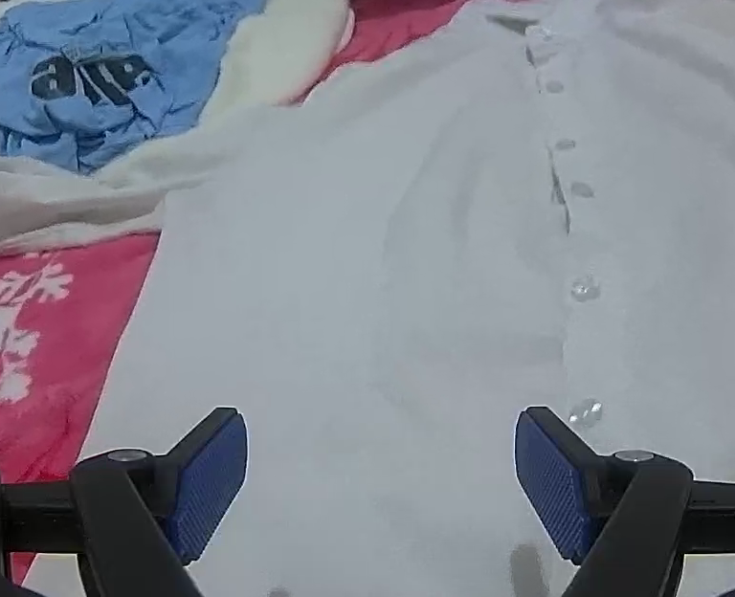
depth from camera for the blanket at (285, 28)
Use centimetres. ~56.0cm
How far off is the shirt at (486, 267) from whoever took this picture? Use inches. ~11.2in
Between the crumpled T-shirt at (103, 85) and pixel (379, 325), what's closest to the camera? pixel (379, 325)
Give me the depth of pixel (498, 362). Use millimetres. ~241mm
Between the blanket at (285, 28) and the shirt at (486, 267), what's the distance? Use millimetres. ~366mm
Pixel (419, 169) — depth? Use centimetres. ~35.7cm
